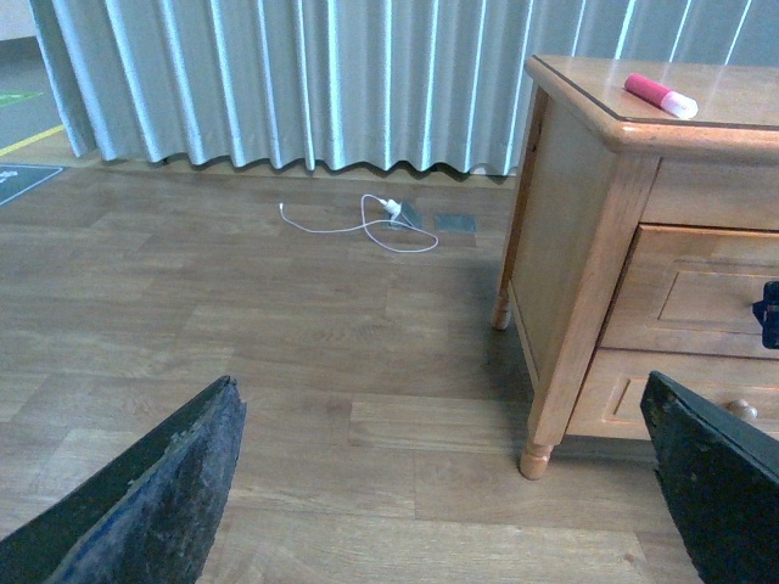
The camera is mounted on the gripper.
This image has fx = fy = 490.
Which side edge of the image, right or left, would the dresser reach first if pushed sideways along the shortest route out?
Right

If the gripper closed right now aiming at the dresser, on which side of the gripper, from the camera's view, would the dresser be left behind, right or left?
Right

